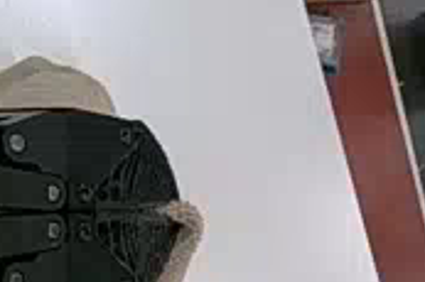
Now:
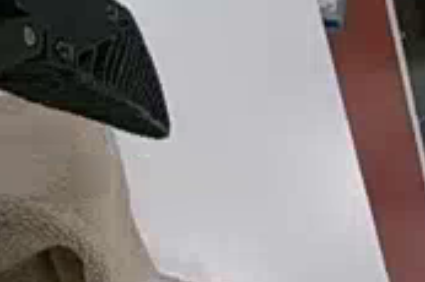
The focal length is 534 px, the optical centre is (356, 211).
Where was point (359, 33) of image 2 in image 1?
[358, 80]
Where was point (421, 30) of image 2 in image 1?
[419, 81]
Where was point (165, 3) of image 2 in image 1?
out of view
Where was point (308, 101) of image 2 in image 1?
[292, 95]
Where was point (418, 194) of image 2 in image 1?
[420, 244]
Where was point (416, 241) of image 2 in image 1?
out of view
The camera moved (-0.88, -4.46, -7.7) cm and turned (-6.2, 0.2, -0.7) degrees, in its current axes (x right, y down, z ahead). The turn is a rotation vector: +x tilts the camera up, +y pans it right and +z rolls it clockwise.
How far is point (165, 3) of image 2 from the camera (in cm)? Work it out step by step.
Same point in image 1: out of view, so can't triangulate
Estimated depth ≈ 37.5 cm
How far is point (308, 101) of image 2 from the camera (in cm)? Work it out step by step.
Same point in image 1: (292, 95)
Lens distortion: small
Without the rotation = (292, 95) rotated by (6.2, -0.2, 0.7) degrees = (290, 32)
Disparity in y = 32 − 101 = -69 px
Pixels from centre = 32 − 211 = -179 px
Depth = (focal length × move down − pixels from centre × move ahead) / disparity = (534 × (-4.46) − (-179) × (-7.7)) / (-69) = (-2381.64 − 1378.3) / (-69) = -3759.94 / (-69) = 54.5 cm
